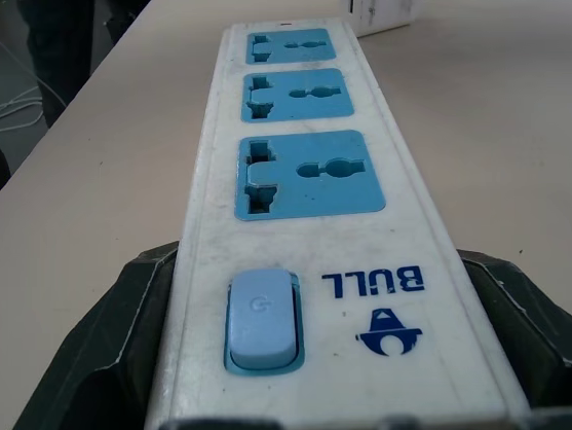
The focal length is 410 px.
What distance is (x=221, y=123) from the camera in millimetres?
111

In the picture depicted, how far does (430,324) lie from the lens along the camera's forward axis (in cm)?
6.6

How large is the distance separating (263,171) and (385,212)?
2.9 cm

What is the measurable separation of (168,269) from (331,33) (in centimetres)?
11.8

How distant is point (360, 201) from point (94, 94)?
8.38 inches

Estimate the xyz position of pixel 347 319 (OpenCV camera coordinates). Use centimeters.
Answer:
(1.0, 1.7, 6.7)

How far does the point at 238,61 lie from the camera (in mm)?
139

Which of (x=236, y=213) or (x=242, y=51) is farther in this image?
(x=242, y=51)

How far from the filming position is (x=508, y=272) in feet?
0.24

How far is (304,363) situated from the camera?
6.2cm

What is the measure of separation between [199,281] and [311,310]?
0.02 m

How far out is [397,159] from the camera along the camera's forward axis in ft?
0.32

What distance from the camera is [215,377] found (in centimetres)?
6.1

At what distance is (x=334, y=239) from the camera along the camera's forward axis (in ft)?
0.26

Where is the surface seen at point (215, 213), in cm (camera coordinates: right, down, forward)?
(-1.5, 0.0, 8.5)

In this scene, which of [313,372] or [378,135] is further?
[378,135]

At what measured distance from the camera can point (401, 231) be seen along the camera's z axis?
80 millimetres

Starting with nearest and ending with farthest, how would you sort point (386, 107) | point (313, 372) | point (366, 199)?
point (313, 372)
point (366, 199)
point (386, 107)

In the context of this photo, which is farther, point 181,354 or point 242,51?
point 242,51

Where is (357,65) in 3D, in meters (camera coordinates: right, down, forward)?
(0.024, -0.050, 0.136)

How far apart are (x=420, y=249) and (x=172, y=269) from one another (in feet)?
0.16

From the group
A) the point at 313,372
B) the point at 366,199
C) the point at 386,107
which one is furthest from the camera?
the point at 386,107
